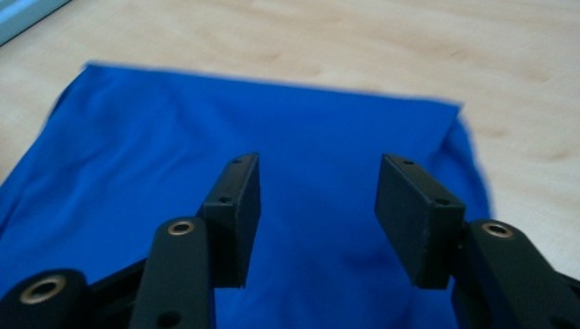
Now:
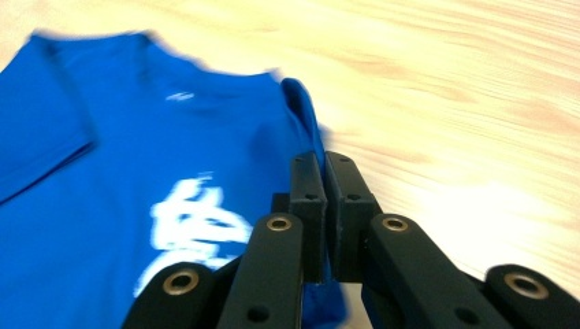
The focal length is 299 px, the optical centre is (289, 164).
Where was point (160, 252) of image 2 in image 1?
hidden
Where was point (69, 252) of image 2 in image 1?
[139, 206]
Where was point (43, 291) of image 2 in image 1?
[114, 238]
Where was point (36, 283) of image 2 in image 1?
[109, 230]
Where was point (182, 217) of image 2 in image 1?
hidden
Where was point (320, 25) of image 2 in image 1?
[382, 15]
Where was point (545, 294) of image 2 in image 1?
on the gripper
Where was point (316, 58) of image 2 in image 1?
[379, 43]
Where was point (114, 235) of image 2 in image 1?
[180, 192]
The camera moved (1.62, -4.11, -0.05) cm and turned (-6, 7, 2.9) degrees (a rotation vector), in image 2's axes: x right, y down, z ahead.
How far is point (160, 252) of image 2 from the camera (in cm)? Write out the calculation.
Match in image 1: hidden, so can't triangulate
Depth ≈ 17.8 cm
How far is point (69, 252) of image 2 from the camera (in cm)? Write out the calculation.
Match in image 1: (139, 206)
Lens distortion: small
Without the rotation = (139, 206) rotated by (6, -7, -2.9) degrees = (94, 185)
Shift in y = 185 - 252 = -67 px
Pixels from centre = 185 - 164 = 21 px
Depth = (focal length × move down - pixels from centre × move ahead) / shift = (299 × (-4.11) - 21 × (-0.05)) / (-67) = (-1228.89 - (-1.05)) / (-67) = -1227.84 / (-67) = 18.3 cm
